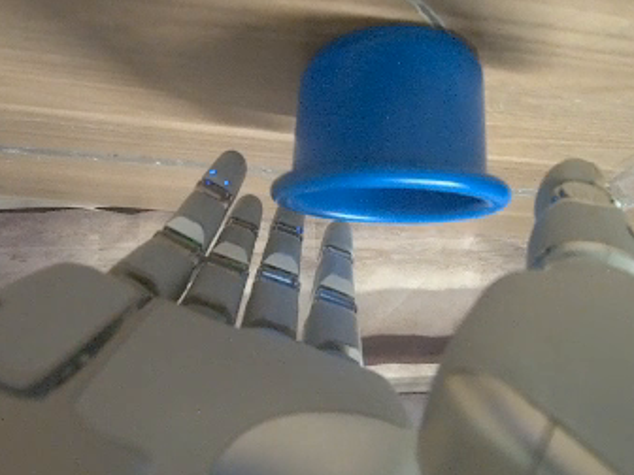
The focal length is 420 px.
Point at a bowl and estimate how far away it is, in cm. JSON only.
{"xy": [391, 123], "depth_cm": 11.1}
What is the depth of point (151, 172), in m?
0.339
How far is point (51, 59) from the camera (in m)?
0.159
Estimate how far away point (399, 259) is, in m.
0.593
